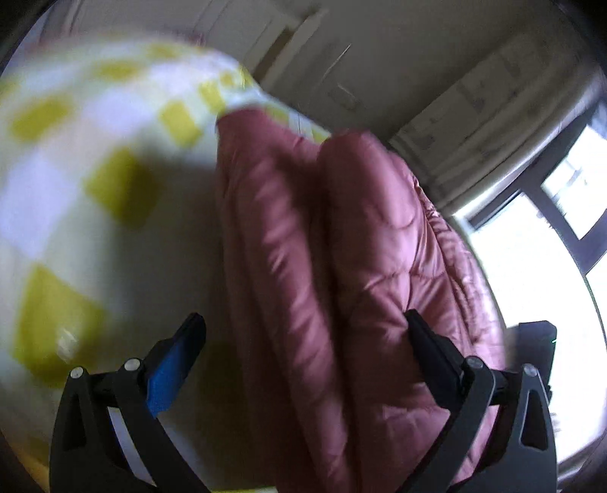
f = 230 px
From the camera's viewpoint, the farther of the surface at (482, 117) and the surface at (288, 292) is the surface at (482, 117).
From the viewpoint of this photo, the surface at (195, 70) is 23.4 cm away.
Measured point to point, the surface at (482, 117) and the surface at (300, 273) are 121.0 cm apart.
